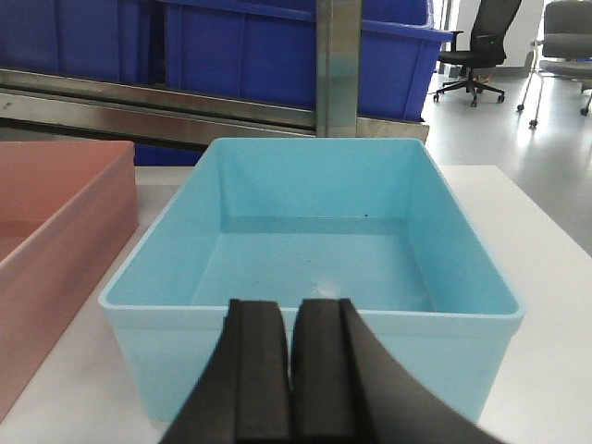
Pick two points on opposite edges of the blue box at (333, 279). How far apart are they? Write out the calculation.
Physical span ≈ 23.9 cm
Edge pixels: (111, 280), (504, 279)
Apparent span = √((504 − 111)² + (280 − 279)²) = 393 px
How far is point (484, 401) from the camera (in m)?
0.288
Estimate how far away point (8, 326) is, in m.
0.310
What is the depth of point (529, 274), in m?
0.464
